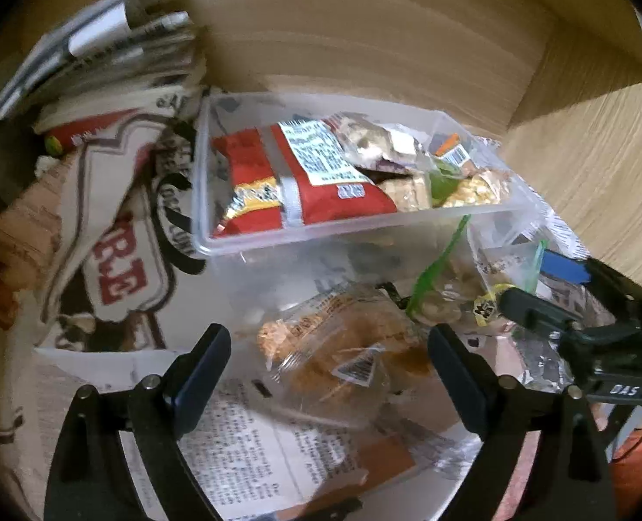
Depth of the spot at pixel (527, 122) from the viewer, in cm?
That's 31.9 cm.
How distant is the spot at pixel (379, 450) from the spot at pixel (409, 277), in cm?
It's about 12.2 cm.
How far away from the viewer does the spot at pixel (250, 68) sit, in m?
0.237 m from the camera.
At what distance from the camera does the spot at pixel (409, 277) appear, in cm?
Close to 18.9 cm.
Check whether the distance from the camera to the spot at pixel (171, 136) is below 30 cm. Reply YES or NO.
YES.
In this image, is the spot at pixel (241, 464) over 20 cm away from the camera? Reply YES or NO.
NO.
